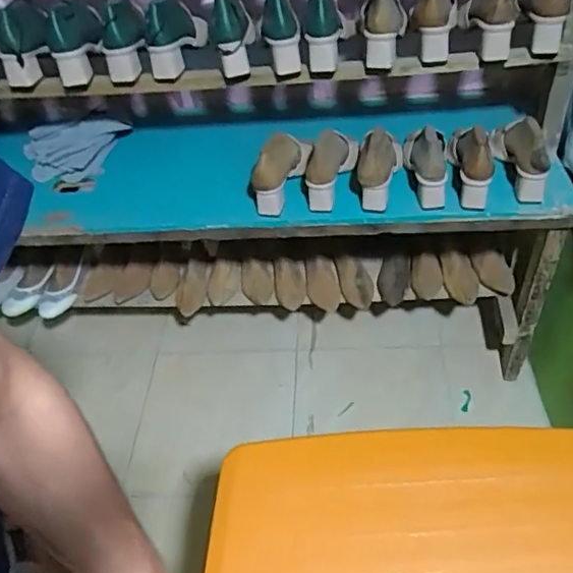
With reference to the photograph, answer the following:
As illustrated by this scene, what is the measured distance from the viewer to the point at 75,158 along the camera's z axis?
129.4cm

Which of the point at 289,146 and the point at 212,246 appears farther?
the point at 212,246

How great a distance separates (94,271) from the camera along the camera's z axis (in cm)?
158.0

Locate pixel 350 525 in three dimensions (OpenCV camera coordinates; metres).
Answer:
(0.067, 0.247, 0.620)

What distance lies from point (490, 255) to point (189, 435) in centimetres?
90.8

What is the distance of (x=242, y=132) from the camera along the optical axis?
1.311m

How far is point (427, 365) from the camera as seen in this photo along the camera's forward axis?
163.1 cm

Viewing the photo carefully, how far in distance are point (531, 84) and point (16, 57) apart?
1.124 meters

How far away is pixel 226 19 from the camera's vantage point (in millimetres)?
949

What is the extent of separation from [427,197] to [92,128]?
2.619 feet

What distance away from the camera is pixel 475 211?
1.101m

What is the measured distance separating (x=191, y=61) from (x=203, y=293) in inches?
23.90

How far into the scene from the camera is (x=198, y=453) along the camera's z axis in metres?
1.514

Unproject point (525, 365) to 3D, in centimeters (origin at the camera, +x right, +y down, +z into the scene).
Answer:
(62.5, 20.6, 149.6)

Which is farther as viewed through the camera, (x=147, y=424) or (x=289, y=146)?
(x=147, y=424)

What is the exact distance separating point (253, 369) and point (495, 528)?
1091 millimetres

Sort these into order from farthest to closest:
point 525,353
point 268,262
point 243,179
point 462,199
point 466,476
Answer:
point 268,262 > point 525,353 > point 243,179 > point 462,199 > point 466,476

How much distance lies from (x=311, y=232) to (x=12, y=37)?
63.9 cm

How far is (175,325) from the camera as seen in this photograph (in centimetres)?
180.2

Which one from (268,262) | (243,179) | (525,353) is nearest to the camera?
(243,179)

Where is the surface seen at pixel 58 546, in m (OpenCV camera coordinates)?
(-0.157, 0.178, 0.421)

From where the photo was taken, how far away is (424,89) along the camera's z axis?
1.432 metres

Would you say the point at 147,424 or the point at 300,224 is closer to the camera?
the point at 300,224
